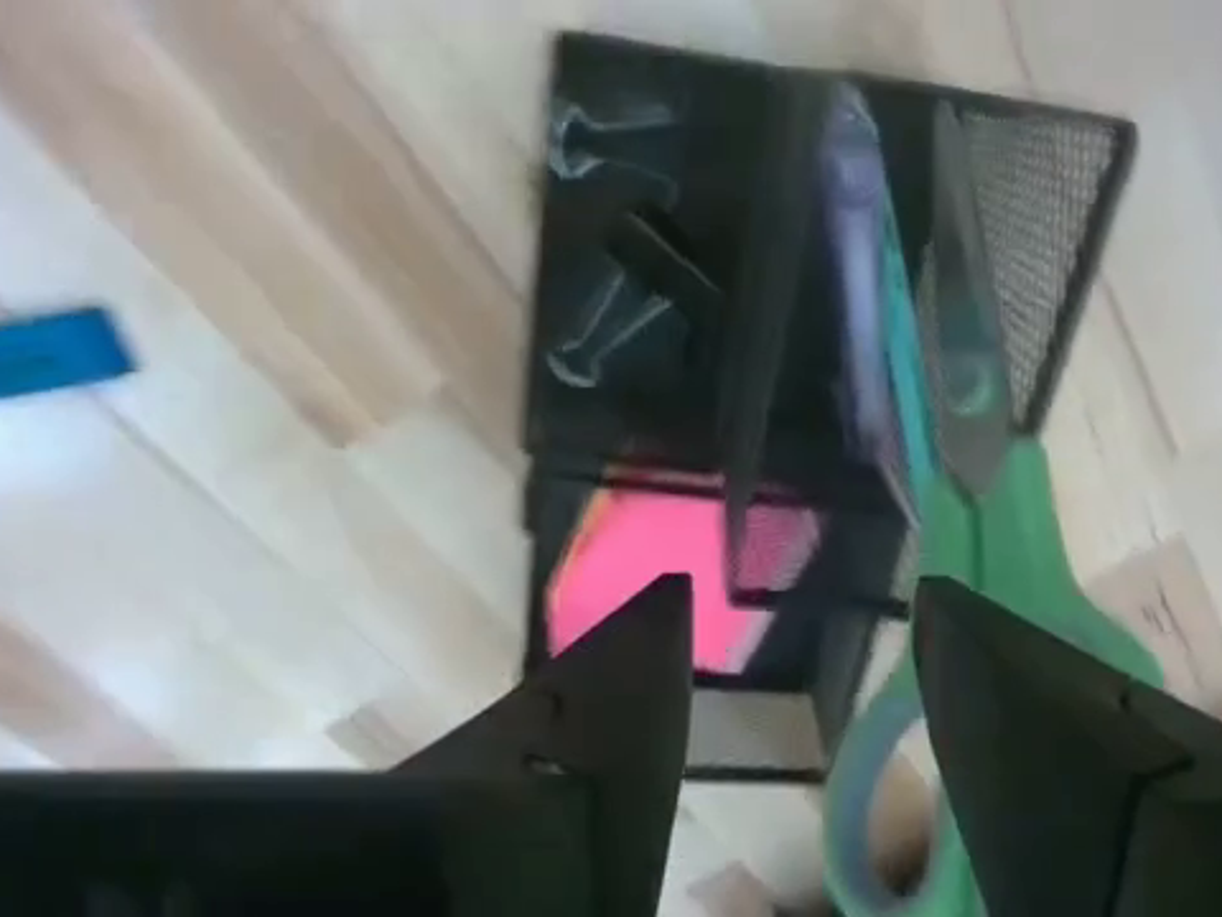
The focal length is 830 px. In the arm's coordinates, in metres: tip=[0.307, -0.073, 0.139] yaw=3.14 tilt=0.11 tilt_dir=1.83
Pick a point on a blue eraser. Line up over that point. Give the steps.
Blue eraser: pixel (54, 352)
Spot straight below the gripper: (752, 304)
Error right in the picture ≈ -0.200 m
Error up in the picture ≈ -0.011 m
Picture right, in the arm's axes = (cos(yaw), sin(yaw)) = (cos(3.14), sin(3.14)) = (-1.000, 0.002)
Picture up, in the arm's axes = (-sin(yaw), cos(yaw)) = (-0.002, -1.000)
Move = error right × picture right + error up × picture up = -0.200 × (-1.000, 0.002) + (-0.011) × (-0.002, -1.000) = (0.200, 0.011) m
Goal = tip + move = (0.307, -0.073) + (0.200, 0.011) = (0.507, -0.062) m
Distance to move = √(0.200² + 0.011²) = 0.200 m
Lined up before the move (within 0.02 m)? 0.200 ≥ 0.02, so no
